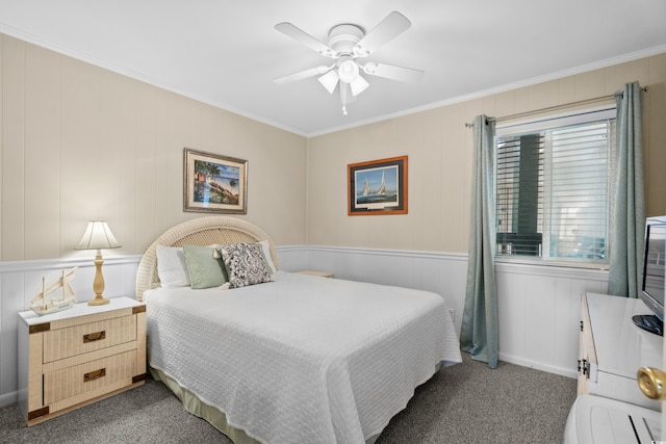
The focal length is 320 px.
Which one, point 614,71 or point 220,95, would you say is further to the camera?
point 220,95

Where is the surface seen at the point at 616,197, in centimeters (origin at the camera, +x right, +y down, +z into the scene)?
(210, -18, 239)

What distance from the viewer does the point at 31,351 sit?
6.40 feet

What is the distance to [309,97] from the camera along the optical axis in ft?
10.9

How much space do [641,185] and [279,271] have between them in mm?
3202

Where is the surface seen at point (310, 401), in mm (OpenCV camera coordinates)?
(-97, 783, 1408)

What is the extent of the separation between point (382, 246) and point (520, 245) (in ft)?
4.73

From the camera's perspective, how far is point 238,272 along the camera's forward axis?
285 cm

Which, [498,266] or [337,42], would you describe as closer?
[337,42]

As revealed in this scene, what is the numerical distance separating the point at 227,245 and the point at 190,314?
95cm

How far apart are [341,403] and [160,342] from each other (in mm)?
1645

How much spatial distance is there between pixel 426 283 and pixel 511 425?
1602mm

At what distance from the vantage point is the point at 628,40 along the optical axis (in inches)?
89.3

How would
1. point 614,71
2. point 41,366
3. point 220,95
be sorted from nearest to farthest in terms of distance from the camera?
point 41,366 < point 614,71 < point 220,95

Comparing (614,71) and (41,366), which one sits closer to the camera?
(41,366)

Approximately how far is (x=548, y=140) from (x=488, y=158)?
526 mm

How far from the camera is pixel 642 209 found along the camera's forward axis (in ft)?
7.52

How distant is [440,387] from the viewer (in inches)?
97.4

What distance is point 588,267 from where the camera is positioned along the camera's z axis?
2633 mm

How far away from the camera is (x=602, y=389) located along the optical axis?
116 centimetres

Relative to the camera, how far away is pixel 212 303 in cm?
227

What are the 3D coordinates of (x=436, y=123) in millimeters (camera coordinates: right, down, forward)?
(1097, -1048, 3432)

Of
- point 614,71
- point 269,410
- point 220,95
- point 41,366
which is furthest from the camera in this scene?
point 220,95
